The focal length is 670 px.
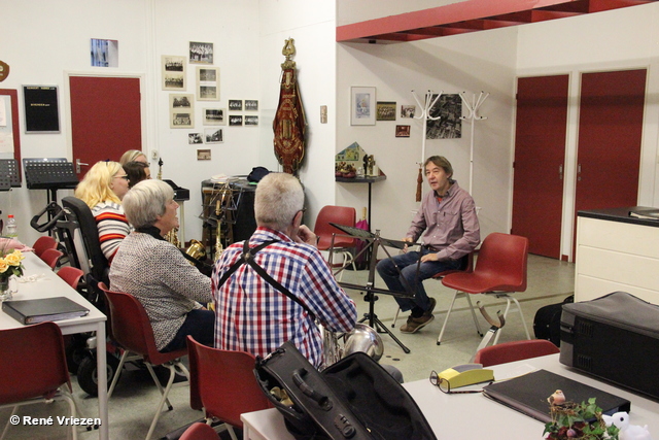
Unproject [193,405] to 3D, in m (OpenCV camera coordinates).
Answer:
(-0.57, 0.77, 2.82)

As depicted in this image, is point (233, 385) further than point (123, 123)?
No

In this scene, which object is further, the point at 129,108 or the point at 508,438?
the point at 129,108

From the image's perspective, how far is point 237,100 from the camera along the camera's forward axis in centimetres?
877

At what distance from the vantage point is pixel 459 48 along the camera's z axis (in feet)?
26.4

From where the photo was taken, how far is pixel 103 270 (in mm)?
4203

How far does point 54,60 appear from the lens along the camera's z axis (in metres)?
7.68

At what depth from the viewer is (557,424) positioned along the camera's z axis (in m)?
1.48

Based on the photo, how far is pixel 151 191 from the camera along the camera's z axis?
345 cm

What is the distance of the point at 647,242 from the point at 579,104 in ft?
12.5

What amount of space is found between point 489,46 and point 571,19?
99 cm

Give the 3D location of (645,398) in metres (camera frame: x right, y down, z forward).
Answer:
(0.98, 0.56, 2.11)

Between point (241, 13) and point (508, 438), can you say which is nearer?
point (508, 438)

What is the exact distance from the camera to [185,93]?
842cm

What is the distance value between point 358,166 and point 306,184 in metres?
0.82

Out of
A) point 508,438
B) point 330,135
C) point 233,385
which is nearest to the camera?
point 508,438

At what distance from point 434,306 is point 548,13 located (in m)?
2.60

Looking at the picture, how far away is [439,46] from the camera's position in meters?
7.89

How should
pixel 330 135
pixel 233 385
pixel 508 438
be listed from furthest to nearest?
pixel 330 135 > pixel 233 385 > pixel 508 438

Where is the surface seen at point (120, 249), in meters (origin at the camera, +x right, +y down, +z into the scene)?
(-1.08, 0.16, 3.50)

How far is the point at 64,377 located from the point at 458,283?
284cm

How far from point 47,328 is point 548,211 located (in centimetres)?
674

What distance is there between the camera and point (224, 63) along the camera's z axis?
8.63 meters
